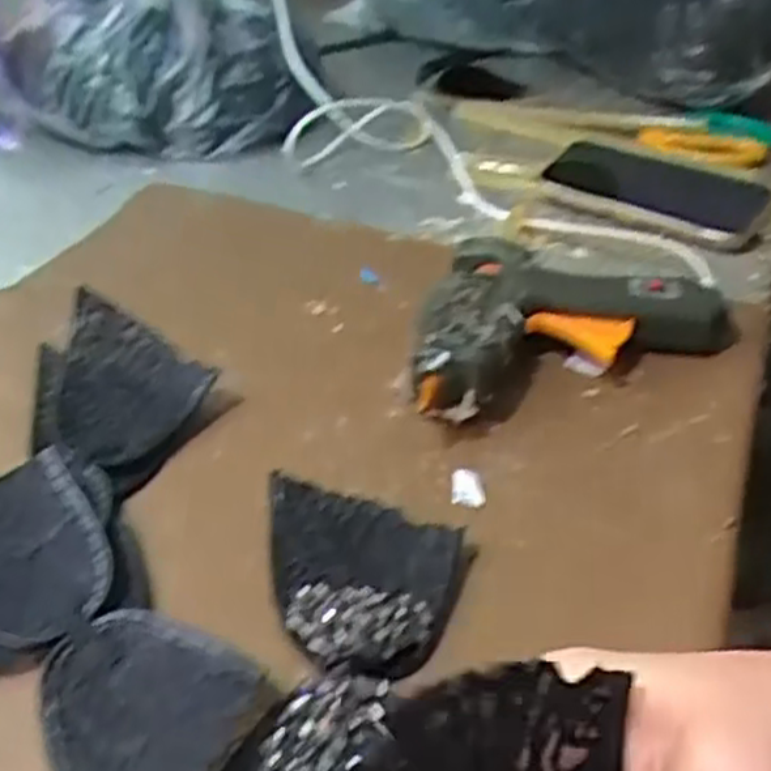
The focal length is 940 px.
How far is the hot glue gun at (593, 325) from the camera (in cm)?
52.1
